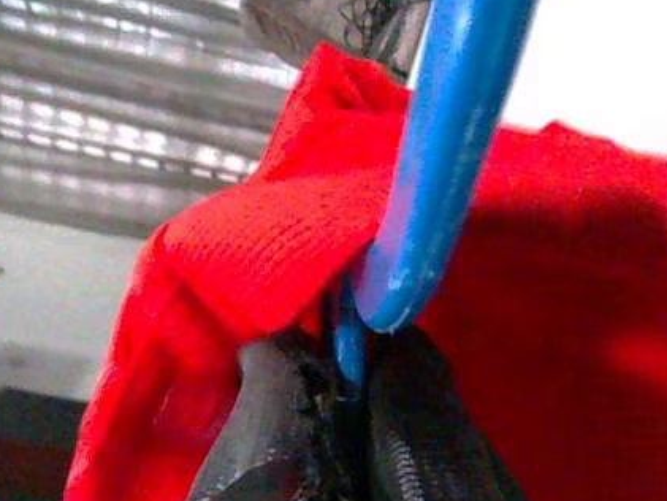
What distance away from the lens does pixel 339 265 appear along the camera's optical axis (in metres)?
0.073

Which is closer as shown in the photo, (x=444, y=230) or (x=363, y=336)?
(x=444, y=230)

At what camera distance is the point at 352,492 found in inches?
2.52

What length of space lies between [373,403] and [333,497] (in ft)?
0.044

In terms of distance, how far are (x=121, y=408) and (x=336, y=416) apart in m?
0.047

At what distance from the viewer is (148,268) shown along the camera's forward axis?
0.099 meters

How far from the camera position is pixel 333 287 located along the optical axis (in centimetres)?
7.6

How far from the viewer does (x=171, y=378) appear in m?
0.102

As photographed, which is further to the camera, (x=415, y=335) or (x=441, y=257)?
(x=415, y=335)

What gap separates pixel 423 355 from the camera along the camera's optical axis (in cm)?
7.8

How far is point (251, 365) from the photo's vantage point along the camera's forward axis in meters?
0.075

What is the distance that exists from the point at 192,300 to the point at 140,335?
0.039 feet

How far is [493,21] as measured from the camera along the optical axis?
0.168ft

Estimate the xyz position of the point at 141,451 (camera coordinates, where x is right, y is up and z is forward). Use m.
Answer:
(-0.031, -0.033, 0.102)

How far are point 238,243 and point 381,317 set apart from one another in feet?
0.089

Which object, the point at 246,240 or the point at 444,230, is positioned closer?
the point at 444,230

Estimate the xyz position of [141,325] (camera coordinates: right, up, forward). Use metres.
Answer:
(-0.030, -0.012, 0.098)

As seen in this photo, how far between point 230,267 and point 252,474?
30 mm

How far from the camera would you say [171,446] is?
0.338 feet

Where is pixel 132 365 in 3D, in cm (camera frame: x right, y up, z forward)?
(-3.2, -1.8, 10.0)

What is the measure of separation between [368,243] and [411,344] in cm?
1.7
